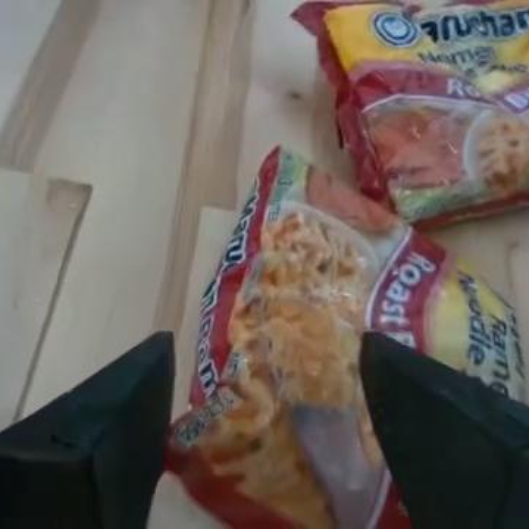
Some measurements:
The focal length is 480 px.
Compared with the fingertips, the red-yellow Maruchan packet at (475, 138) sits off to the side by 9.1 cm to the right.
In the wrist view, the vertical jog that puts the tool tip in line with the red-yellow Maruchan packet at (475, 138) is 3.9 cm up.
The along-axis distance from the fingertips to the red-yellow Maruchan packet at (475, 138) works out to 10.3 cm.
